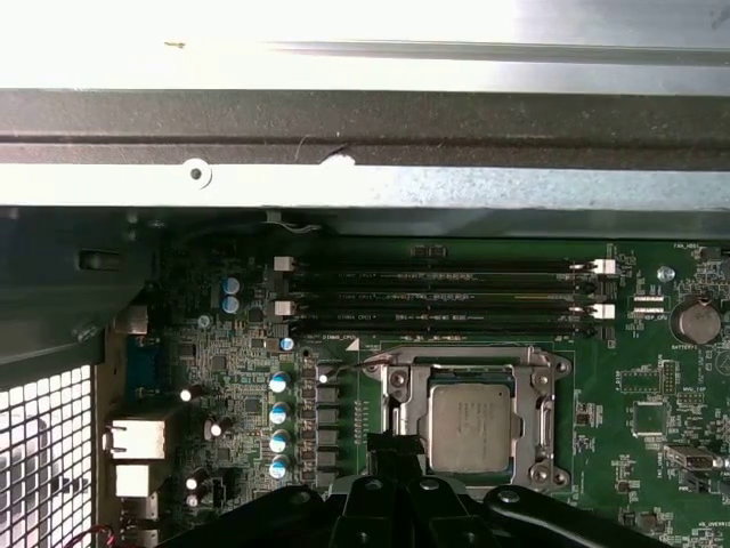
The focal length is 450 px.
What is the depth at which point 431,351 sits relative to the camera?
22.1cm

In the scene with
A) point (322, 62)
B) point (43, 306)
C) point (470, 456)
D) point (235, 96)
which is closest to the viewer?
point (235, 96)

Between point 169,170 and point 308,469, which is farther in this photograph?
point 308,469

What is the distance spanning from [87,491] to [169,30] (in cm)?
22.8

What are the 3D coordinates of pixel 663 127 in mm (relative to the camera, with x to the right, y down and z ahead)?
(48, -24, 71)

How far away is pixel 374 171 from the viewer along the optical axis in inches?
2.86

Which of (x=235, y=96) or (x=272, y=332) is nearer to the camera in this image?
(x=235, y=96)

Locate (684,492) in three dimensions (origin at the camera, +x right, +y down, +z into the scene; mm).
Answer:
(161, 107, 224)

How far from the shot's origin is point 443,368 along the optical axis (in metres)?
0.22

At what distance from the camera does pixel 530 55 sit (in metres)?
0.24

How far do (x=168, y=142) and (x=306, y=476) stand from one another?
0.19m

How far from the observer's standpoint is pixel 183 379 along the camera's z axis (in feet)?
0.73

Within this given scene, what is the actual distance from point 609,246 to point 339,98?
0.650 ft

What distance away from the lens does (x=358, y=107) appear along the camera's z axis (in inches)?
2.79

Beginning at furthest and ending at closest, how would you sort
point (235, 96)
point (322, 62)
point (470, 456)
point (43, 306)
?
point (322, 62), point (470, 456), point (43, 306), point (235, 96)

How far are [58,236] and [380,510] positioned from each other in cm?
10.9

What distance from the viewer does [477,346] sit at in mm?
221

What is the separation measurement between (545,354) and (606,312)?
0.03 meters

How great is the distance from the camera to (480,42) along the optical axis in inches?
9.47

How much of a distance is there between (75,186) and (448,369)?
180 mm

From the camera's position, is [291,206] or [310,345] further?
[310,345]

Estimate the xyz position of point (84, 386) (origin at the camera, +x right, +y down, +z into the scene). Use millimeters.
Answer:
(-113, 43, 180)

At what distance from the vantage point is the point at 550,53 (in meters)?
0.24
